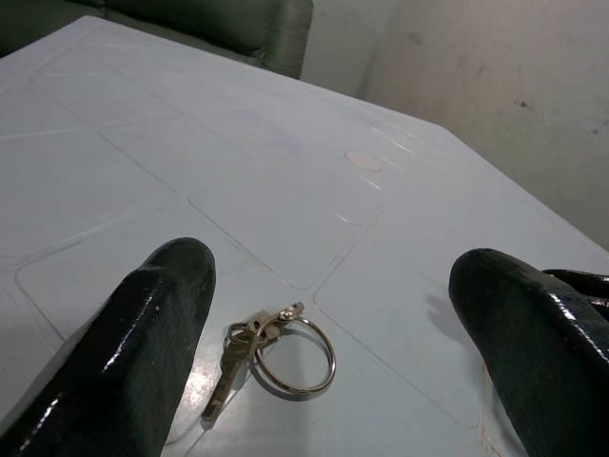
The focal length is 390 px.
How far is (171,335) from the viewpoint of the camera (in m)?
0.072

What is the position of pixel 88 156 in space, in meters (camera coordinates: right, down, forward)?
(-0.155, -0.048, 0.264)

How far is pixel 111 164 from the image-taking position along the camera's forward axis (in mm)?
266

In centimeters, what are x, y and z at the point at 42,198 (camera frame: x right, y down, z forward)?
(-14.9, -1.5, 21.0)

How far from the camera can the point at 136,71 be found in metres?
0.474

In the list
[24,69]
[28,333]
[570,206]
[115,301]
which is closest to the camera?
[115,301]

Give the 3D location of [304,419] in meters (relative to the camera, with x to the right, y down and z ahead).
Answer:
(-0.003, 0.076, 0.151)

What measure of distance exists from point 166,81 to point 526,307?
507 millimetres

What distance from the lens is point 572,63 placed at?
0.906 m

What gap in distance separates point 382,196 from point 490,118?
858mm

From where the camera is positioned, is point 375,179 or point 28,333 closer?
point 28,333

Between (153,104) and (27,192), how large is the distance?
0.216 meters

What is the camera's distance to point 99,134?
0.974 ft

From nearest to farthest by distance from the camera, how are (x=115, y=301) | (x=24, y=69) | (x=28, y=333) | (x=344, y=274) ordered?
1. (x=115, y=301)
2. (x=28, y=333)
3. (x=344, y=274)
4. (x=24, y=69)

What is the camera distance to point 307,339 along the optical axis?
0.619 feet

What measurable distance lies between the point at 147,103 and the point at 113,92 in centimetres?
3.3

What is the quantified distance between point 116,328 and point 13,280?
0.442 feet

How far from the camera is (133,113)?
35.5cm

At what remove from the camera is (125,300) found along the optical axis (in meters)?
0.067

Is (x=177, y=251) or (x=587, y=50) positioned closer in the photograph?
(x=177, y=251)

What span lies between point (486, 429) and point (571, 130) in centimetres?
92.3

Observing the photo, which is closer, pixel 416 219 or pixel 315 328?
pixel 315 328

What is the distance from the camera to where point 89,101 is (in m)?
0.346
